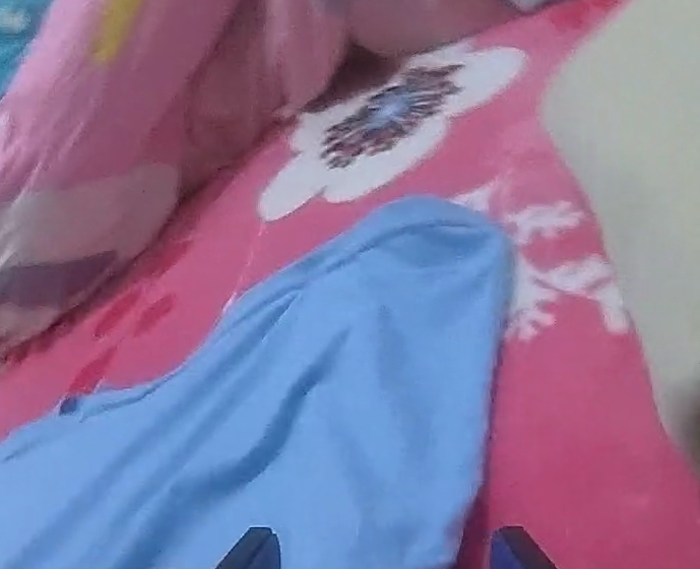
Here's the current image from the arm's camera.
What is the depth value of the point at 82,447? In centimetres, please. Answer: 42.3 cm, roughly.
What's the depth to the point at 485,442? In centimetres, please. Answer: Maybe 23.0 cm.
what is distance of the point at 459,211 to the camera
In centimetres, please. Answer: Approximately 33.7 cm.
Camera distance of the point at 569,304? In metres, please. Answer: The point at 569,304 sits about 0.268 m away.
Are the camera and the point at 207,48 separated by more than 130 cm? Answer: no
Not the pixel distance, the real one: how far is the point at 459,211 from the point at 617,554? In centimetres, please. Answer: 19.1 cm or so.
